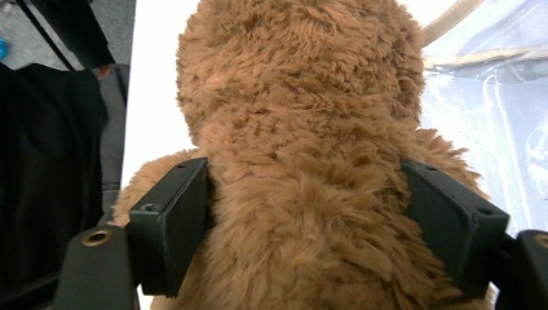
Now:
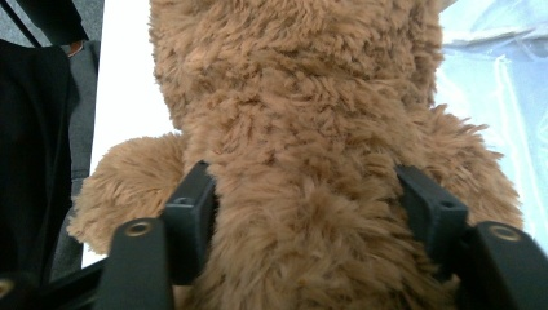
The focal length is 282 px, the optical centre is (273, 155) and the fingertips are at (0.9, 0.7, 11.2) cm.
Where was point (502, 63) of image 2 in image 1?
[491, 85]
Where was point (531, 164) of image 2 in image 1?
[521, 179]
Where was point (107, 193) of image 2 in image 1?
[132, 201]
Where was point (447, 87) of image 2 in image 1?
[437, 107]
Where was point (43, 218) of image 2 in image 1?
[80, 228]
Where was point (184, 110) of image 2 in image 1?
[201, 125]
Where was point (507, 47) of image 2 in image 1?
[497, 70]
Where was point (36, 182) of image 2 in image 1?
[74, 195]
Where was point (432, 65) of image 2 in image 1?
[415, 88]
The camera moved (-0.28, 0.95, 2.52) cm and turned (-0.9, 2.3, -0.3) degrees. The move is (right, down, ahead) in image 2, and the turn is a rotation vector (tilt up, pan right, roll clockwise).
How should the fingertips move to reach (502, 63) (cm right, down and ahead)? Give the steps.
Same point in image 1: (491, 85)
Lens distortion: small
With the camera's turn undone = (491, 85) rotated by (0.9, -2.3, 0.3) degrees = (475, 84)
Disparity in x = 475 − 502 = -27 px
Pixels from centre = 475 − 273 = 202 px
Depth = (focal length × move right − pixels from centre × move ahead) / disparity = (282 × (-0.28) − 202 × 2.52) / (-27) = (-78.96 − 509.04) / (-27) = -588 / (-27) = 21.8 cm
Right of the camera = (x − centre x) × depth / focal length = (502 − 273) × 21.8 / 282 = 17.7 cm
Down from the camera = (y − centre y) × depth / focal length = (63 − 155) × 21.8 / 282 = -7.1 cm
From the fingertips = (right, down, depth) − fingertips = (17.7, -7.1, 21.8) − (0.9, 0.7, 11.2) = (16.8, -7.8, 10.6) cm
Between the fingers? no
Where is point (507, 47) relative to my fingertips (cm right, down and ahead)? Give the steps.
Same point in image 1: (497, 70)
Lens distortion: small
With the camera's turn undone = (497, 70) rotated by (0.9, -2.3, 0.3) degrees = (481, 69)
Disparity in x = 481 − 507 = -26 px
Pixels from centre = 481 − 273 = 208 px
Depth = (focal length × move right − pixels from centre × move ahead) / disparity = (282 × (-0.28) − 208 × 2.52) / (-26) = (-78.96 − 524.16) / (-26) = -603.12 / (-26) = 23.2 cm
Right of the camera ≈ 19.4 cm
Down from the camera ≈ -9.0 cm
From the fingertips = (right, down, depth) − fingertips = (19.4, -9.0, 23.2) − (0.9, 0.7, 11.2) = (18.5, -9.7, 12.0) cm
Between the fingers? no
